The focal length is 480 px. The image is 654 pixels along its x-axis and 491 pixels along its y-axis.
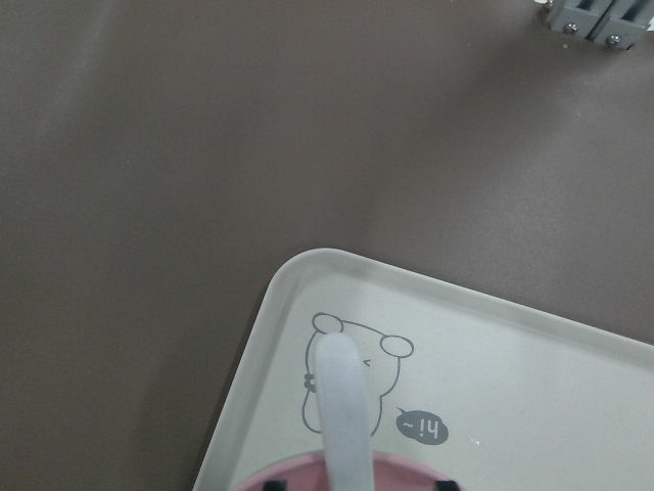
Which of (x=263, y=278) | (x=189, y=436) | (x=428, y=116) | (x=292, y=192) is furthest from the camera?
(x=428, y=116)

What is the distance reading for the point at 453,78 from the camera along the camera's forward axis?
34.5cm

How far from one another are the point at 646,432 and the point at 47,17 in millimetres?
477

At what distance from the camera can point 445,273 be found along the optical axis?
0.951 ft

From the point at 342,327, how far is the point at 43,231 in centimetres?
19.0

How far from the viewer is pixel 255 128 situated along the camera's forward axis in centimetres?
32.2

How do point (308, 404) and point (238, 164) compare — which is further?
point (238, 164)

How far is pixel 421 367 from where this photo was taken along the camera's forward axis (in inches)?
10.52

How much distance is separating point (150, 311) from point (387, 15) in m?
0.276

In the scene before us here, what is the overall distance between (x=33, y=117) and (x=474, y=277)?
0.306 meters

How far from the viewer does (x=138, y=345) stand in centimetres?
26.5

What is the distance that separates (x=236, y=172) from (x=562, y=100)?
9.38 inches

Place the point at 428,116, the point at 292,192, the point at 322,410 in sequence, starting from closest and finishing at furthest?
1. the point at 322,410
2. the point at 292,192
3. the point at 428,116

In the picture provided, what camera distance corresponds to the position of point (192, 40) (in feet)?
1.139

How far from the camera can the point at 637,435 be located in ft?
0.852

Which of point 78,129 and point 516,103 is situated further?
point 516,103

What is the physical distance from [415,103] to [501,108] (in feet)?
0.201

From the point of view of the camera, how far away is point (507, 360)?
271 mm

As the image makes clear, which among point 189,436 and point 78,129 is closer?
point 189,436

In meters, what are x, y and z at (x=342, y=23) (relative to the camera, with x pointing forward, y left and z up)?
(0.360, -0.012, 0.171)

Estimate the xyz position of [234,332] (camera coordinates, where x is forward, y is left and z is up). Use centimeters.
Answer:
(27.0, 5.3, -4.8)

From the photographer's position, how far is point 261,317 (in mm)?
265

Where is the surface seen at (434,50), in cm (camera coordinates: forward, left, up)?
(35.4, -8.0, 14.7)
